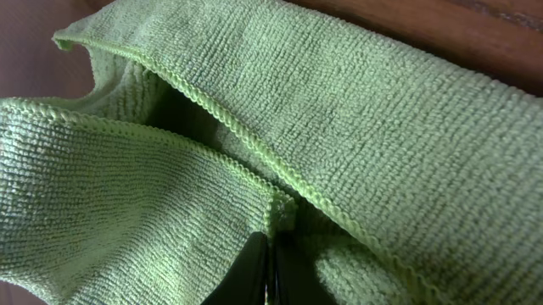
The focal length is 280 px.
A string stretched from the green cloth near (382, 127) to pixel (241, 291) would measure 5 centimeters.
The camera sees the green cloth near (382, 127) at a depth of 7 centimeters.
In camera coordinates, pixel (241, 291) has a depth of 6 centimeters.
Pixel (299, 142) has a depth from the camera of 8 centimeters.
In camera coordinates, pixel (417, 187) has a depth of 6 centimeters.
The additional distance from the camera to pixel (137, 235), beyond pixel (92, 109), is 2 centimeters.
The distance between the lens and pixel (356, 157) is 7 centimeters.
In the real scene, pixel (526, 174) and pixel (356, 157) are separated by 3 centimeters, point to point.
